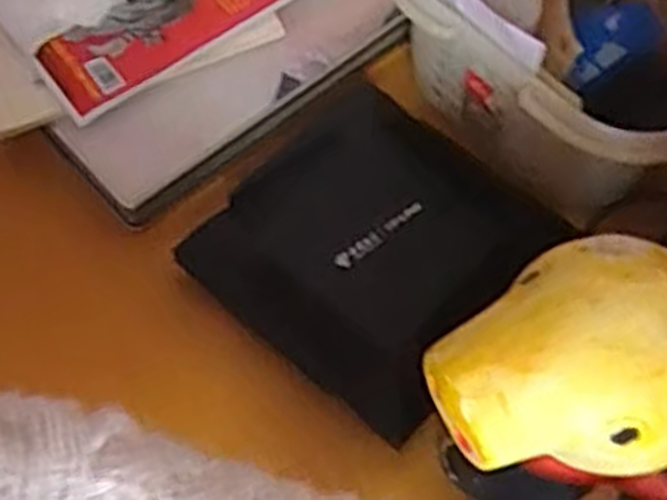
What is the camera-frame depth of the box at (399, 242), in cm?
56.7
